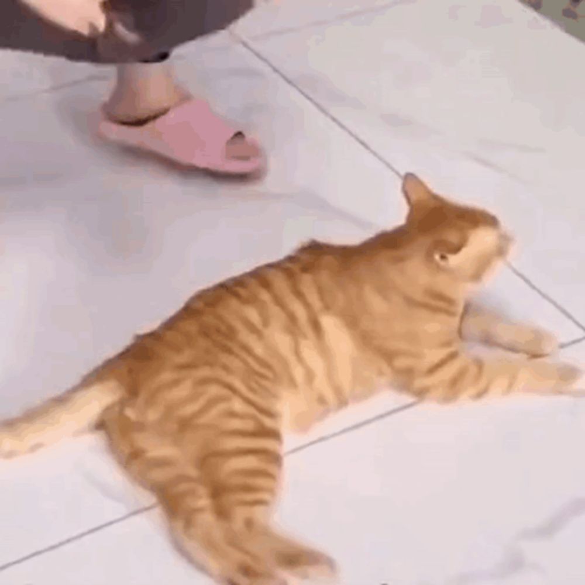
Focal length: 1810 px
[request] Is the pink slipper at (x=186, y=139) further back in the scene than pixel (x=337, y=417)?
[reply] yes
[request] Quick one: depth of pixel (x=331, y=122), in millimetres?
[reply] 2630 mm
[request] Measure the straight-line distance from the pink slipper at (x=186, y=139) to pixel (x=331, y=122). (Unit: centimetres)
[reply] 24.6 cm
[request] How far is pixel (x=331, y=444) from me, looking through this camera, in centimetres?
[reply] 211.1 cm
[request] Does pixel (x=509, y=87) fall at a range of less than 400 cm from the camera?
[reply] yes
